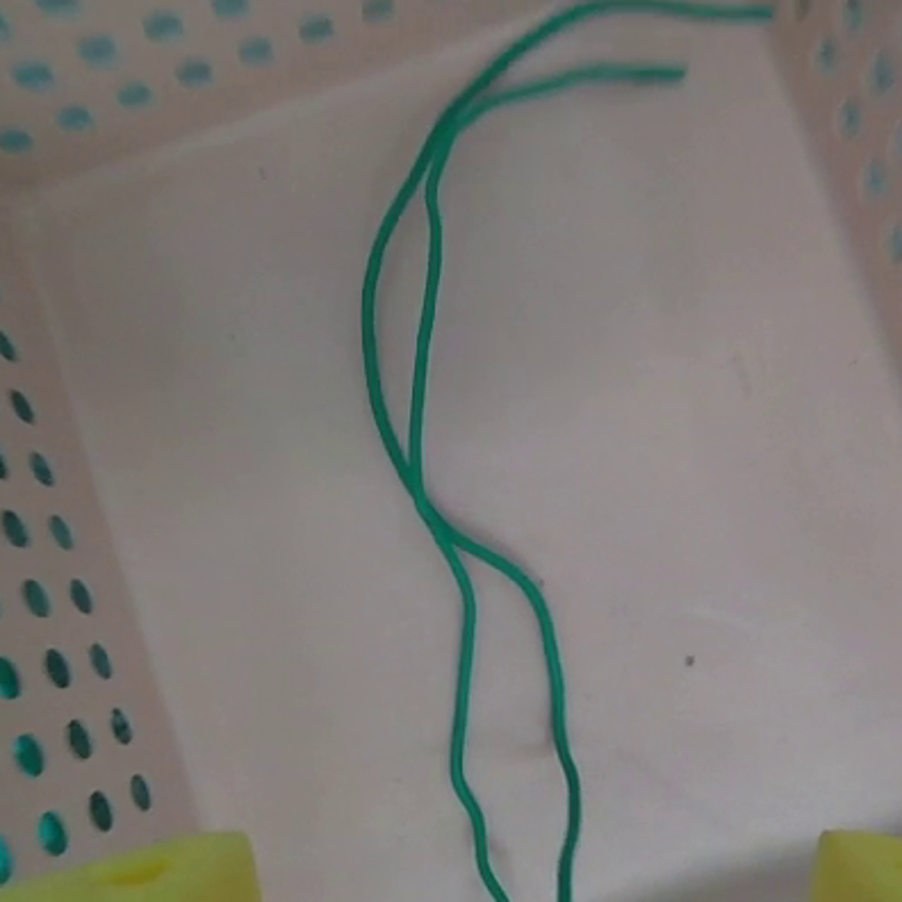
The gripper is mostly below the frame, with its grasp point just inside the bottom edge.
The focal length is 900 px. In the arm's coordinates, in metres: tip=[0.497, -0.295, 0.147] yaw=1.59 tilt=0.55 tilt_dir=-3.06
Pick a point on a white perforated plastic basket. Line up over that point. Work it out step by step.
White perforated plastic basket: pixel (140, 600)
Where the gripper would land: (549, 747)
Error right in the image ≈ -0.098 m
Error up in the image ≈ 0.034 m
Image right, in the arm's axes = (cos(yaw), sin(yaw)) = (cos(1.59), sin(1.59)) = (-0.019, 1.000)
Image up, in the arm's axes = (-sin(yaw), cos(yaw)) = (-1.000, -0.019)
Move = error right · image right + error up · image up = -0.098 · (-0.019, 1.000) + 0.034 · (-1.000, -0.019) = (-0.032, -0.099) m
Goal = tip + move = (0.497, -0.295) + (-0.032, -0.099) = (0.465, -0.394) m
Distance to move = √((-0.032)² + (-0.099)²) = 0.104 m
Lined up before moving (within 0.02 m)? 0.104 ≥ 0.02, so no
